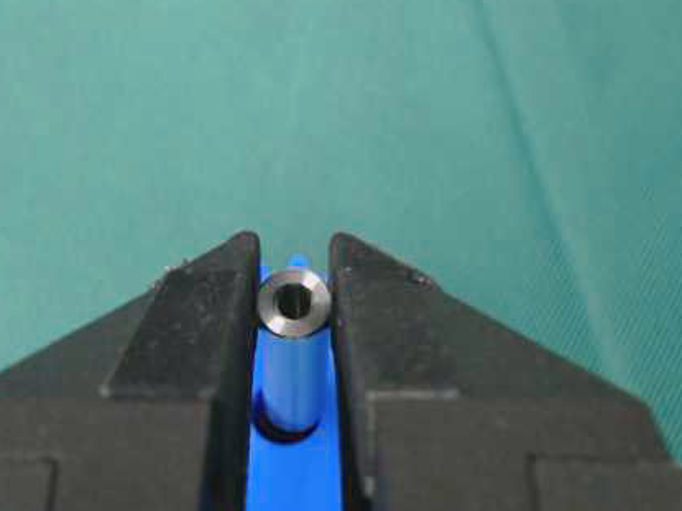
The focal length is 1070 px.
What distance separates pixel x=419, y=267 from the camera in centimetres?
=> ~26.9 cm
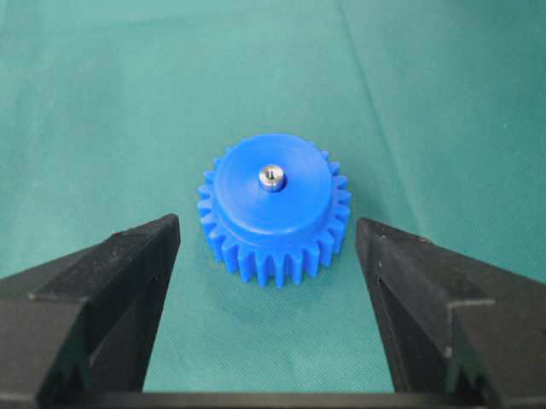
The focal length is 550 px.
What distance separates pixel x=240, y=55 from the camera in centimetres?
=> ~37.6 cm
